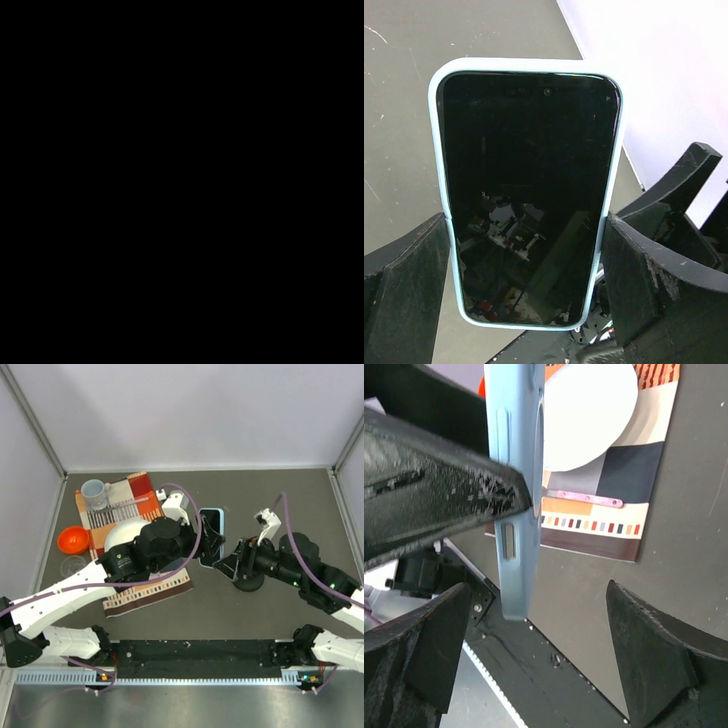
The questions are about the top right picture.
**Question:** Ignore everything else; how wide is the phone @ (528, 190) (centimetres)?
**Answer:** 7.5 centimetres

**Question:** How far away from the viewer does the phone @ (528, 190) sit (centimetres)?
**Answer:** 12.9 centimetres

